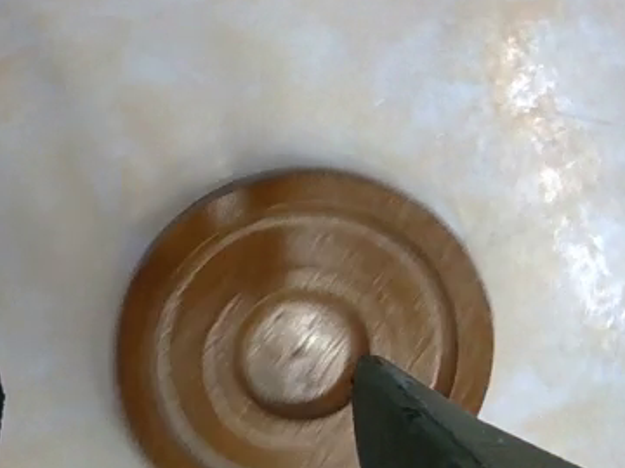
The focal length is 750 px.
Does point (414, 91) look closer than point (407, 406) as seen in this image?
No

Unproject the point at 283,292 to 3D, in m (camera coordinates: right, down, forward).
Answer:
(-0.009, 0.017, 0.218)

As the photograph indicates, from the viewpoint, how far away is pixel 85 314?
209 mm

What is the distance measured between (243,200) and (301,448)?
0.079 metres

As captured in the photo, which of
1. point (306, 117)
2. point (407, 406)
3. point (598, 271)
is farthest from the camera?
point (598, 271)

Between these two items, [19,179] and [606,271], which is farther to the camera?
[606,271]

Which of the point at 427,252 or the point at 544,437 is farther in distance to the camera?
the point at 544,437

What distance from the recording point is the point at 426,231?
22.3 centimetres

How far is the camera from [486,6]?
0.215 meters

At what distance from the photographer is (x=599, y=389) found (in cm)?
24.6

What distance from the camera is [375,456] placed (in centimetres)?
13.4

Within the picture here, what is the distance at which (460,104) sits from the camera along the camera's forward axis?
21.9 cm

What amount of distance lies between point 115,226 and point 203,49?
54 millimetres

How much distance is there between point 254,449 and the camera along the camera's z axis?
22.5cm

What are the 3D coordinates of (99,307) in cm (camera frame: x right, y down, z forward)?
(-6.1, 2.1, 20.9)

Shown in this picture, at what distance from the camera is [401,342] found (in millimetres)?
227

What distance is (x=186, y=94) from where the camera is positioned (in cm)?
20.3

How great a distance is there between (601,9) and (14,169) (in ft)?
0.541

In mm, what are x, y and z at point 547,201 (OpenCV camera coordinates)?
(65, -9, 230)

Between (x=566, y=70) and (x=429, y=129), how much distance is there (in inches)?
1.58

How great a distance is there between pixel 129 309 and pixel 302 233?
0.178ft

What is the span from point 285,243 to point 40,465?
0.100 meters

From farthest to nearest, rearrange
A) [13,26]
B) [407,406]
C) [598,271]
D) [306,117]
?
[598,271] > [306,117] > [13,26] > [407,406]
